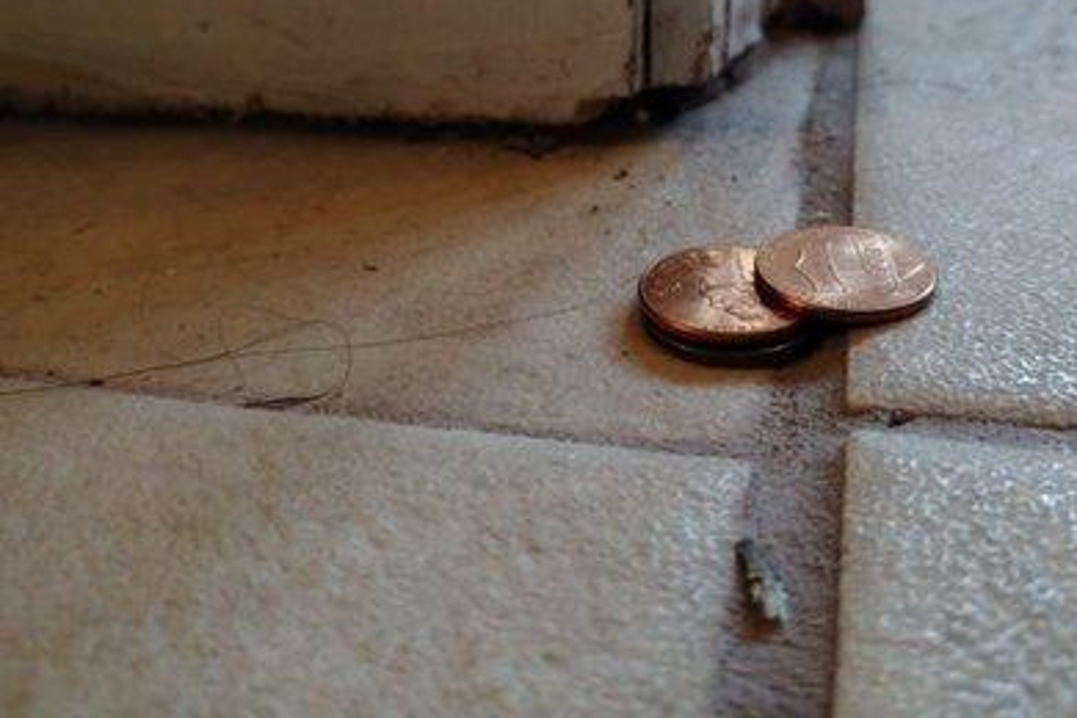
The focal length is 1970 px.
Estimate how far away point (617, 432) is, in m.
0.19
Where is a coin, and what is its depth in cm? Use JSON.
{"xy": [846, 274], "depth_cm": 21.1}
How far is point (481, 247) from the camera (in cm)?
22.5
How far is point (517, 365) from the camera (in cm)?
20.3
